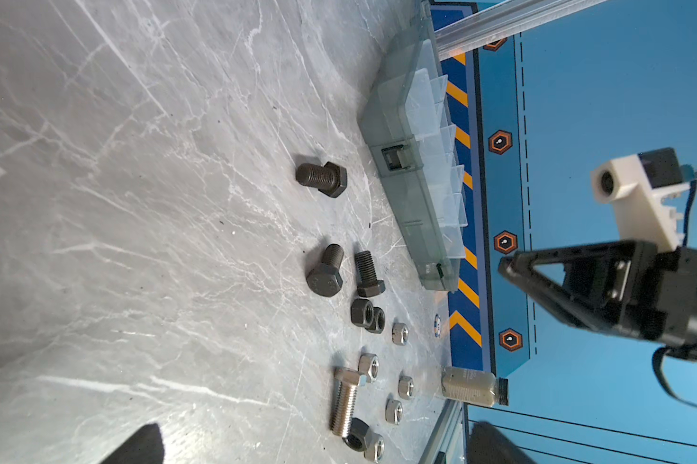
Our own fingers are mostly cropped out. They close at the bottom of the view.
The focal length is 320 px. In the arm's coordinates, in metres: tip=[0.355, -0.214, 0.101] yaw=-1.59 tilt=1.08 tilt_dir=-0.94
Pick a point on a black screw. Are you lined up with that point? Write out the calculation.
Black screw: at (371, 286)
Going straight down, the gripper lands at: (148, 394)
Error right in the image: about 0.203 m
Error up in the image: about 0.048 m
Image right, in the arm's axes = (cos(yaw), sin(yaw)) = (cos(-1.59), sin(-1.59)) = (-0.019, -1.000)
Image up, in the arm's axes = (-sin(yaw), cos(yaw)) = (1.000, -0.019)
Move = error right * image right + error up * image up = 0.203 * (-0.019, -1.000) + 0.048 * (1.000, -0.019) = (0.044, -0.204) m
New position = tip + move = (0.355, -0.214) + (0.044, -0.204) = (0.399, -0.418) m
Distance to move = sqrt(0.044^2 + (-0.204)^2) = 0.209 m
Lined up (within 0.02 m)? 0.209 >= 0.02, so no
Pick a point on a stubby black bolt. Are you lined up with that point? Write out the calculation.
Stubby black bolt: at (326, 177)
Going straight down, the gripper lands at: (148, 394)
Error right in the image: about 0.120 m
Error up in the image: about 0.123 m
Image right, in the arm's axes = (cos(yaw), sin(yaw)) = (cos(-1.59), sin(-1.59)) = (-0.019, -1.000)
Image up, in the arm's axes = (-sin(yaw), cos(yaw)) = (1.000, -0.019)
Move = error right * image right + error up * image up = 0.120 * (-0.019, -1.000) + 0.123 * (1.000, -0.019) = (0.121, -0.122) m
New position = tip + move = (0.355, -0.214) + (0.121, -0.122) = (0.476, -0.336) m
Distance to move = sqrt(0.121^2 + (-0.122)^2) = 0.172 m
Lined up (within 0.02 m)? 0.172 >= 0.02, so no
